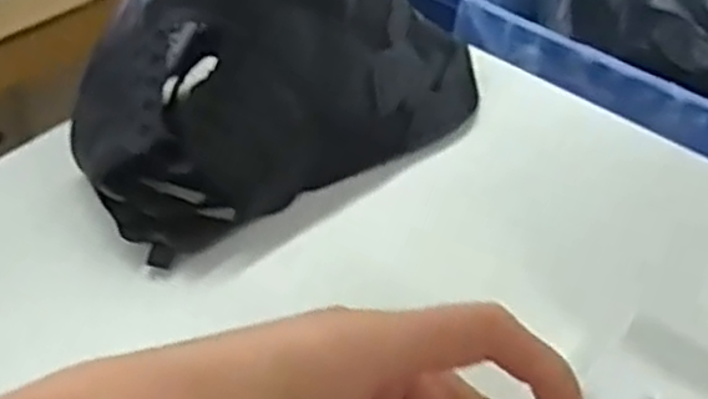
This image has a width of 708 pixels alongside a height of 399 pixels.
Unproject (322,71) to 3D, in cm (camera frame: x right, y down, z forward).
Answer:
(-2.2, -8.6, 56.3)

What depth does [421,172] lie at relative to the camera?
0.621 metres

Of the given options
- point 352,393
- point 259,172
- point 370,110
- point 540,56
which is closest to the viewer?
point 352,393

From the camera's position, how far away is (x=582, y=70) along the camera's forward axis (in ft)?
3.527

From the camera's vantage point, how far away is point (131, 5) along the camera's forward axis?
570 millimetres

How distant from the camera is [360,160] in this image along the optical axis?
61.1 centimetres

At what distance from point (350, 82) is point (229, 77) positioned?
9.3 cm

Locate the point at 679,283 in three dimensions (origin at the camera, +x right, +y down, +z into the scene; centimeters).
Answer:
(19.2, 4.9, 52.8)

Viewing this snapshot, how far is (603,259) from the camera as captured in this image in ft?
1.816

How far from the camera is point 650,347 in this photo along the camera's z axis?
1.647ft

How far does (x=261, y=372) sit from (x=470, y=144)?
43.6 centimetres

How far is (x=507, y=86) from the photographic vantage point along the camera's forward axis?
67.9cm

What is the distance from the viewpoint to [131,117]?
543mm

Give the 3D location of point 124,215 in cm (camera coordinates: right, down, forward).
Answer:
(-15.2, 1.0, 54.5)

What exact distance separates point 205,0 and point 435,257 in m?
0.233

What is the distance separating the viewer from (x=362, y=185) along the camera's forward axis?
60.6cm

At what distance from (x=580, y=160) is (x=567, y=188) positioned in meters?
0.031

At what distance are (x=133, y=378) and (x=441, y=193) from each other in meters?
0.398

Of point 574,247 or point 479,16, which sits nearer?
point 574,247

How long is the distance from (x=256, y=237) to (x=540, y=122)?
24.1 cm

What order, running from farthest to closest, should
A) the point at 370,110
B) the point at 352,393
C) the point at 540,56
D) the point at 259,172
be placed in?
the point at 540,56, the point at 370,110, the point at 259,172, the point at 352,393

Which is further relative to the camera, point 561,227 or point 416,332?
point 561,227

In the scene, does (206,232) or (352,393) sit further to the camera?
(206,232)
